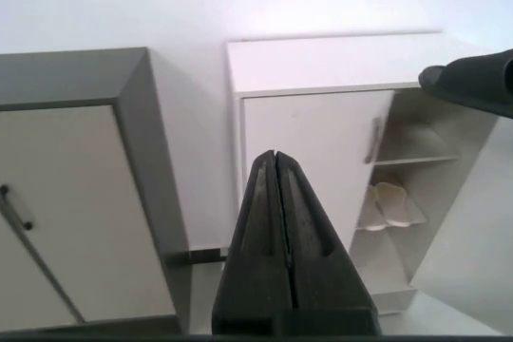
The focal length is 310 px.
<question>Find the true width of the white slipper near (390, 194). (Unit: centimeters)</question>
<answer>6.6cm</answer>
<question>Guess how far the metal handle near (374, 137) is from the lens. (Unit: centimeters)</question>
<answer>46.8cm</answer>
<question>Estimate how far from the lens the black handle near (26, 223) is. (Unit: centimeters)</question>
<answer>50.4cm</answer>
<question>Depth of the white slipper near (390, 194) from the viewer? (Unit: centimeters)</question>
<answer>75.0cm</answer>
